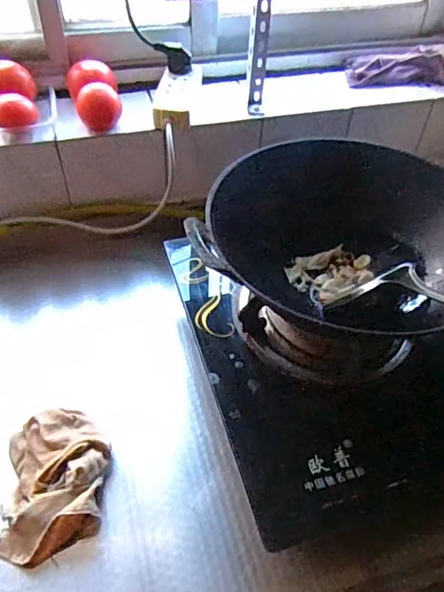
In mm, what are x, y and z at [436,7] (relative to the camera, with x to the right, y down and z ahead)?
(377, -506, 869)

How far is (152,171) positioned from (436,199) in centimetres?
39.6

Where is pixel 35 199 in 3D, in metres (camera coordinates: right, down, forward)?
(-0.272, -0.140, 0.721)

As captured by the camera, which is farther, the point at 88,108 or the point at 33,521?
the point at 88,108

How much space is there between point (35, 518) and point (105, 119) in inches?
19.83

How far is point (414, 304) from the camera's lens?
0.498 meters

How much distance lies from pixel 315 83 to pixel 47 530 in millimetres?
723

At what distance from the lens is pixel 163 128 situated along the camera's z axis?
2.251 ft

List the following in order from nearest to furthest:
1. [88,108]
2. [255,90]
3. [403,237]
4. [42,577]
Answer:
[42,577]
[403,237]
[88,108]
[255,90]

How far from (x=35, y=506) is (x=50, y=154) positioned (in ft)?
1.500

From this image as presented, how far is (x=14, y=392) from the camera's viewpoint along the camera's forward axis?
82.5 centimetres

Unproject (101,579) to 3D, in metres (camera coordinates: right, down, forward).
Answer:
(-0.113, 0.265, 0.459)

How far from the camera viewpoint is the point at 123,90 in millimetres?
772

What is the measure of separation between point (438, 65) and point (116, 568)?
2.774ft

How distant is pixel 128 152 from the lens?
715 mm

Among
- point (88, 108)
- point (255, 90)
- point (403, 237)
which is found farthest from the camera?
point (255, 90)

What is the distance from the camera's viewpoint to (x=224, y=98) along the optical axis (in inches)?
29.29

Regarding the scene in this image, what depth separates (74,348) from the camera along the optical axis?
0.985 m

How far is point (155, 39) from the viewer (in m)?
0.744

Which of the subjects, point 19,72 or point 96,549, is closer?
point 96,549

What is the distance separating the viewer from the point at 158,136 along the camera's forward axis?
2.309 feet

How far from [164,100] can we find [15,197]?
0.255 metres

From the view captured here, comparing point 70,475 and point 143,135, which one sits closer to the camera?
point 70,475
